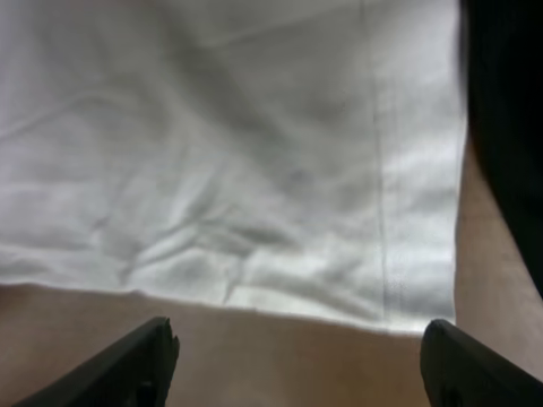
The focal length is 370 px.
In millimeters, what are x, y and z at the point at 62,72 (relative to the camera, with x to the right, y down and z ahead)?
(-87, -55, 159)

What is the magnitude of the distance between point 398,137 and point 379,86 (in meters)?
0.02

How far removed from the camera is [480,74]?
0.10 metres

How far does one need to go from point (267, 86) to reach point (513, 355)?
0.455 ft

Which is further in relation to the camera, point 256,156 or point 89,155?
point 89,155

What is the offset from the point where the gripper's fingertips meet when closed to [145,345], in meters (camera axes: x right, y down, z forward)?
(-0.033, -0.005, -0.015)

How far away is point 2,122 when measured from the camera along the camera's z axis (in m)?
0.18

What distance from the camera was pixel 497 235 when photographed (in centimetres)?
12.1

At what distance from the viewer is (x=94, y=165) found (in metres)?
0.17

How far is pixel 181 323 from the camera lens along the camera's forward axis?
0.641 feet

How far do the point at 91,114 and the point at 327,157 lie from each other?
0.342 ft

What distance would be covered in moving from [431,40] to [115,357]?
11.5cm

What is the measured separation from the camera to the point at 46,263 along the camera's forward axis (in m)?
0.21

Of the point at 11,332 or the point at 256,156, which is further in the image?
the point at 11,332

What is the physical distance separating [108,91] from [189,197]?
0.178ft

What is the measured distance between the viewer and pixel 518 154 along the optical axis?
0.330 feet

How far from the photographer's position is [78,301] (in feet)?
0.72

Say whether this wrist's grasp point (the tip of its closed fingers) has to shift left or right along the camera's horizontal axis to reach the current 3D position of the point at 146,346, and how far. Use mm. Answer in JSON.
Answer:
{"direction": "left", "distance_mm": 33}

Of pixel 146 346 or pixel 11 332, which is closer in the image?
pixel 146 346

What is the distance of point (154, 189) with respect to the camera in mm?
166

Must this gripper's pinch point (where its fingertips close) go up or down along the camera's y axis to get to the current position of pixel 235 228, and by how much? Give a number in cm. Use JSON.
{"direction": "up", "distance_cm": 2.4}

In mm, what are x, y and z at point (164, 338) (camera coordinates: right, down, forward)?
(-26, 33, 91)

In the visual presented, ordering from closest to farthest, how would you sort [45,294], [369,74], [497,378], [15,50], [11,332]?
[497,378]
[369,74]
[15,50]
[45,294]
[11,332]

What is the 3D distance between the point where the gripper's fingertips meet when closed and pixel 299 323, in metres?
0.08

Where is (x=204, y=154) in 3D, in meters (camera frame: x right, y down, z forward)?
(-0.027, -0.020, 0.150)

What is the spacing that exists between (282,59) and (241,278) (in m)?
0.10

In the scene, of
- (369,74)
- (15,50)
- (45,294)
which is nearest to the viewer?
(369,74)
